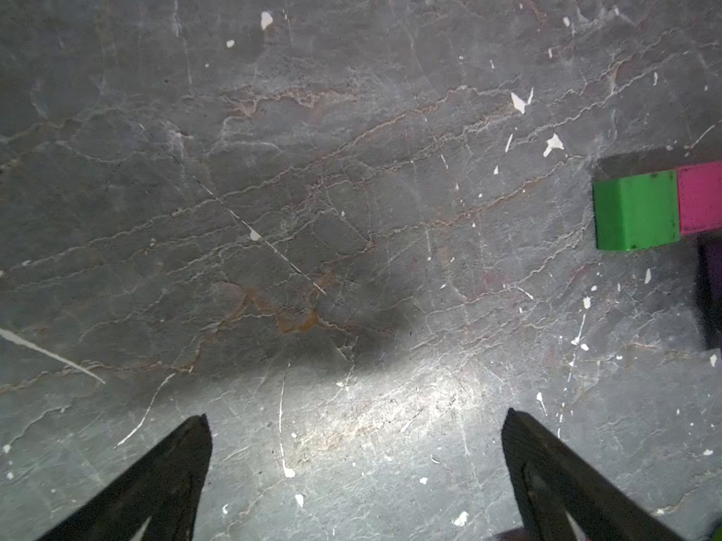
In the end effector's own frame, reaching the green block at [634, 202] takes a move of 12.0 cm to the right, 5.0 cm up and 6.7 cm forward.
